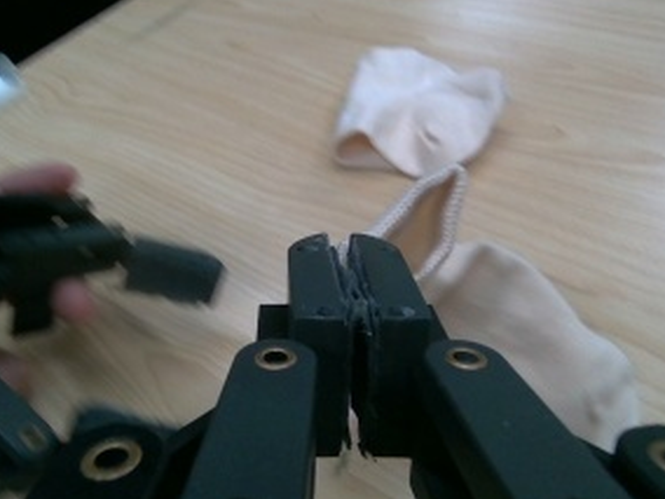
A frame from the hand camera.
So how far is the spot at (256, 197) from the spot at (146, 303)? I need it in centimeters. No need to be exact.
Around 8 centimeters
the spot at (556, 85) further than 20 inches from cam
No
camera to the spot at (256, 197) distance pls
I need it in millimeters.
Around 282 millimeters
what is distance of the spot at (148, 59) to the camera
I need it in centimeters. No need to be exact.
Around 40 centimeters
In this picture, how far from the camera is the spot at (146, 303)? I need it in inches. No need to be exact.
Around 10 inches
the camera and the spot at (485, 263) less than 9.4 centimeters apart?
No
